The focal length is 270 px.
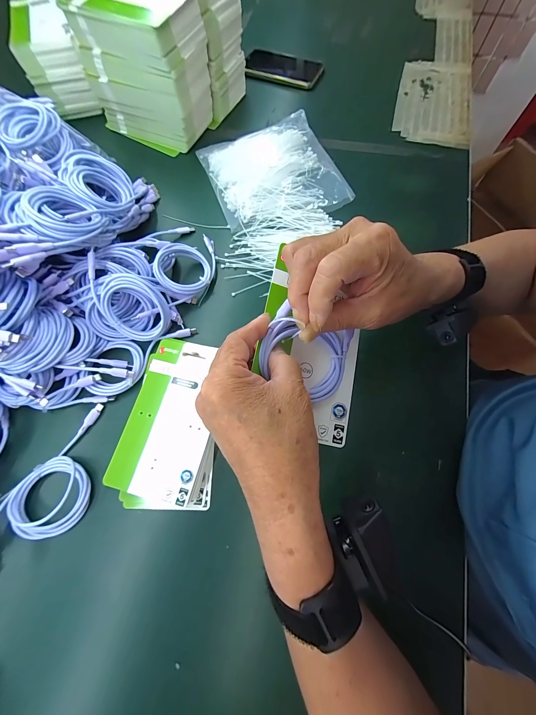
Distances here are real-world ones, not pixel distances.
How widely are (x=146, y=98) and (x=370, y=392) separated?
0.583 meters

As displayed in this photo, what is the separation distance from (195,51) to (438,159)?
0.418 m

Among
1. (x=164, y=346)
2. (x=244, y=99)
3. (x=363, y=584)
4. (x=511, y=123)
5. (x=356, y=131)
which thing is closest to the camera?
(x=363, y=584)

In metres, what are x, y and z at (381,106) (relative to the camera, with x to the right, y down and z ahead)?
(0.270, -0.597, 0.645)

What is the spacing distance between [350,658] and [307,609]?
0.046m

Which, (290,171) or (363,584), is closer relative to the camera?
(363,584)

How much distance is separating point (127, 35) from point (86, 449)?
0.555m

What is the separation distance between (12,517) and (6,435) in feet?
0.325

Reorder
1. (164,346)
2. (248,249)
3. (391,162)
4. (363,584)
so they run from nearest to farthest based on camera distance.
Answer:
(363,584) → (164,346) → (248,249) → (391,162)

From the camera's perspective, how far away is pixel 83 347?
0.345 m

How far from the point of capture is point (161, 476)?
0.298 m

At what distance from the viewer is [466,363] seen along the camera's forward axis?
1.109 ft

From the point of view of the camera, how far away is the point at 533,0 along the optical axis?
2.730 feet

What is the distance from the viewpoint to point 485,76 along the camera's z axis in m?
1.006

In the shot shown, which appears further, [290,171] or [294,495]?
[290,171]

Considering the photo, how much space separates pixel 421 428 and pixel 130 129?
0.705 meters

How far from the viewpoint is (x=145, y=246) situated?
379 mm

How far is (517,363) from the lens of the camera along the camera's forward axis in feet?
2.708

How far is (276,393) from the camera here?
0.187m

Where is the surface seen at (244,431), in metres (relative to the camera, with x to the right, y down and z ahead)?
(-0.015, 0.047, 0.171)

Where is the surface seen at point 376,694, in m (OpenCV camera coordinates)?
(0.066, 0.206, 0.166)

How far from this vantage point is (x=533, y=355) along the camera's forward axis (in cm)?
79.6

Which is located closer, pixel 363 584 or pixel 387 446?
pixel 363 584
